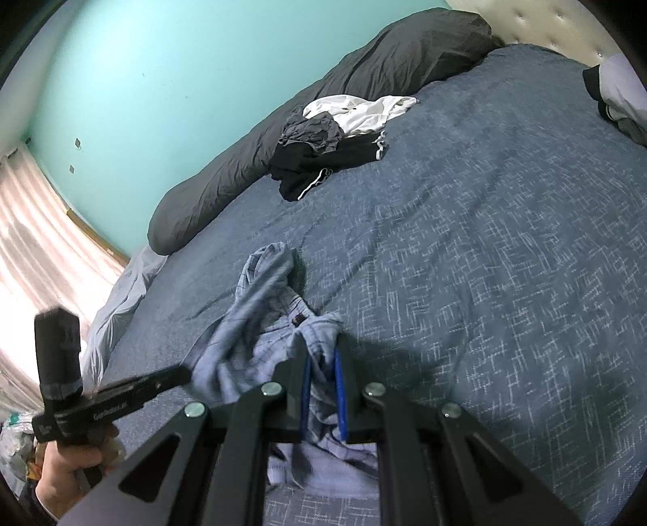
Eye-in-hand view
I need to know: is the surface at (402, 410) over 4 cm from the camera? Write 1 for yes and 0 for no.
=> 1
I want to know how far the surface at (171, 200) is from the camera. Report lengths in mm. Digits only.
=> 1035
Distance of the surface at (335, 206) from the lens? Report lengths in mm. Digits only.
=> 394
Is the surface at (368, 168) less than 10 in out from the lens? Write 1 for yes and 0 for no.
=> 0
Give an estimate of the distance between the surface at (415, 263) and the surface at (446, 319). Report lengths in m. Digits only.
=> 0.069
